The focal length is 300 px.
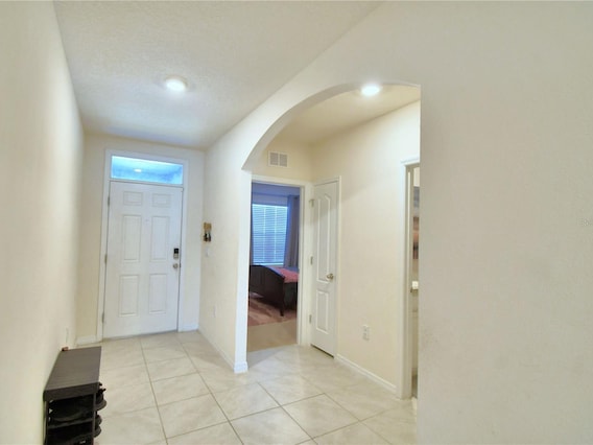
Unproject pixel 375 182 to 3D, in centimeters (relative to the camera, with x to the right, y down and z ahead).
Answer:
(75, -39, 294)

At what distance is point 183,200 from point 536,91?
12.8 feet

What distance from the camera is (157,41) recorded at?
1774 mm

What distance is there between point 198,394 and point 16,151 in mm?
2220

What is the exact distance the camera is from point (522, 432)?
3.05 feet

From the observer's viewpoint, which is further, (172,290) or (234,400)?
(172,290)

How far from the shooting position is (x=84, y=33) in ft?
5.58

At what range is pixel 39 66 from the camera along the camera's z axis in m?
1.26

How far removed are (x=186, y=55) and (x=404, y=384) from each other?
299 cm

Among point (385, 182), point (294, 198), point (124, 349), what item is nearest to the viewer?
point (385, 182)

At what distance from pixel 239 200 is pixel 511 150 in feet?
7.65

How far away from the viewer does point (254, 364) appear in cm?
311

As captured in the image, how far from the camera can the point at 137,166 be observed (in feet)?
12.7

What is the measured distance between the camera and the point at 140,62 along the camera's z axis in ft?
6.55

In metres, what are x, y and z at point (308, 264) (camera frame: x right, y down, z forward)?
(0.14, 0.53, 3.79)

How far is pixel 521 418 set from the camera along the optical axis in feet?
3.07

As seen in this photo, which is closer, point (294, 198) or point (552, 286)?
point (552, 286)

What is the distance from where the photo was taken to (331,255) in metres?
3.47

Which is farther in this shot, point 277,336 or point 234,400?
point 277,336

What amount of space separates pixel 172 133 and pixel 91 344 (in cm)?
269

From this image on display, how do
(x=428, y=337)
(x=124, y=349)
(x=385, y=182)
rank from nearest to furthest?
(x=428, y=337), (x=385, y=182), (x=124, y=349)

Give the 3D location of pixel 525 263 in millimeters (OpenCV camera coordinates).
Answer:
(690, 124, 944)

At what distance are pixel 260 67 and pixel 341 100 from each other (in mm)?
839
